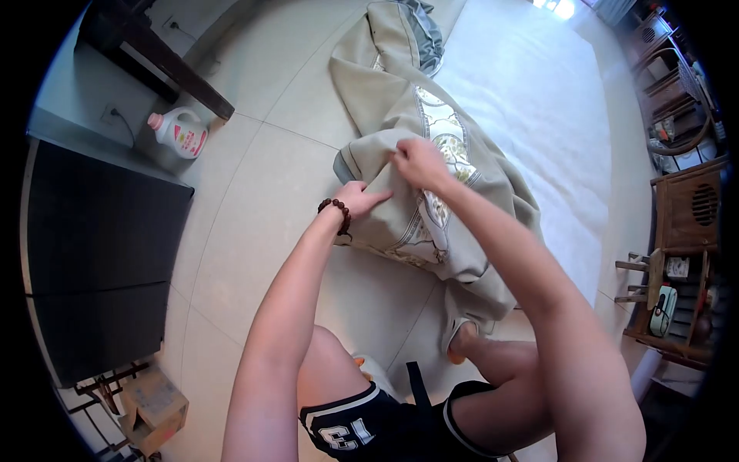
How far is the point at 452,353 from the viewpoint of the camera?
23.89 inches

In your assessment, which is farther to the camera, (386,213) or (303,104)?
(303,104)

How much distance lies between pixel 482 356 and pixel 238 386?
1.589 ft

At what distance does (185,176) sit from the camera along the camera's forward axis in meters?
0.74

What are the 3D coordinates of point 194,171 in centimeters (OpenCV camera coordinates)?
(-74.5, -22.4, 74.3)

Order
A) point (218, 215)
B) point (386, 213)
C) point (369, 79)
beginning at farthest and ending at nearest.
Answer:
point (218, 215) > point (369, 79) > point (386, 213)

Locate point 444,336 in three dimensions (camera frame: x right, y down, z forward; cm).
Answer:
(21.6, 34.7, 66.5)

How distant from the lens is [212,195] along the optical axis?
0.74 metres

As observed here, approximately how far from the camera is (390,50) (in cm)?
71.4

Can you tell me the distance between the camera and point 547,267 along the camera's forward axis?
0.22 meters

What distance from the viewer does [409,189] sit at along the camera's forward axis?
46.1 centimetres

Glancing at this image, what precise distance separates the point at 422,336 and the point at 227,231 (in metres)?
0.77

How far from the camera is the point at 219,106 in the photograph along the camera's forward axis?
668 millimetres

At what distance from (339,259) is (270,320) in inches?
17.50

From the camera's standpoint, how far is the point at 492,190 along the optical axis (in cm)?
49.6

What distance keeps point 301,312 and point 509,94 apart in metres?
0.95

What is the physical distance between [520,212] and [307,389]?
0.59 meters

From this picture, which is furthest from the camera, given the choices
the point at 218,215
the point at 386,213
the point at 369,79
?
the point at 218,215

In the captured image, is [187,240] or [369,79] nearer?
[369,79]

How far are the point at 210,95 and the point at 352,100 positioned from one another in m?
0.54

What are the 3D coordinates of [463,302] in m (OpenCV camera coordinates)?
(0.241, 0.210, 0.591)

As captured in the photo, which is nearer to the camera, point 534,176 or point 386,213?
point 386,213

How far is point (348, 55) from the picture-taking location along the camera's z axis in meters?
0.71
